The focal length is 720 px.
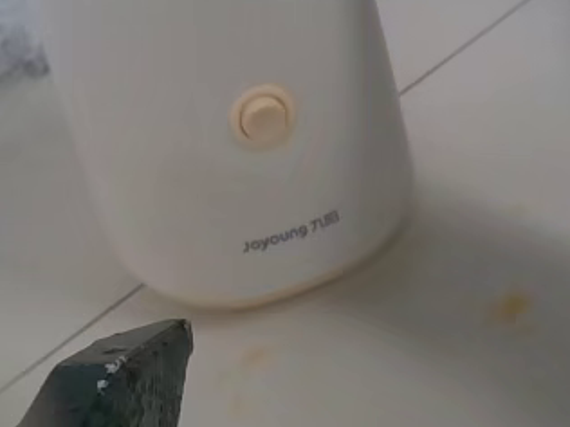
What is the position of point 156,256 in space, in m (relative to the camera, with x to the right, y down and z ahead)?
(-0.050, 0.017, 0.276)

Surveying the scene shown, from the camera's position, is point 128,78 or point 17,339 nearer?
point 128,78

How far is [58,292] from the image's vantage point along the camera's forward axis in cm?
32.2

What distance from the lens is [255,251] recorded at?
0.265 m

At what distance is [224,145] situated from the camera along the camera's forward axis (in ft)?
0.795

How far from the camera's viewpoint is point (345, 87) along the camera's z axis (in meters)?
0.252

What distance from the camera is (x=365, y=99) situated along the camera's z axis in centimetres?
26.3

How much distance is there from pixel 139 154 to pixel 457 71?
219 mm

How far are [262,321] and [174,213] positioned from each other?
0.179 ft

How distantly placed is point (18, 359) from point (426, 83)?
0.251 meters

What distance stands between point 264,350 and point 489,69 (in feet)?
0.737

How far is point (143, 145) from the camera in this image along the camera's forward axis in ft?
0.814

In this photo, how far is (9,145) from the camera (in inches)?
17.35

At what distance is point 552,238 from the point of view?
0.916ft

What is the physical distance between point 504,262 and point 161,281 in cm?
13.5

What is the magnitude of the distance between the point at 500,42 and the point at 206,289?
0.250 metres

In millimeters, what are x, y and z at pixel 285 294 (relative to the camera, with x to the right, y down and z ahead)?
(0, 32, 277)

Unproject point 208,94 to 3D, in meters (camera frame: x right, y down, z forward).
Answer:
(-0.024, -0.038, 0.234)

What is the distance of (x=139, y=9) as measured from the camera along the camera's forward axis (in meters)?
0.223

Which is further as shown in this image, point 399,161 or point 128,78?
point 399,161

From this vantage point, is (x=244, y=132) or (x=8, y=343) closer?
(x=244, y=132)
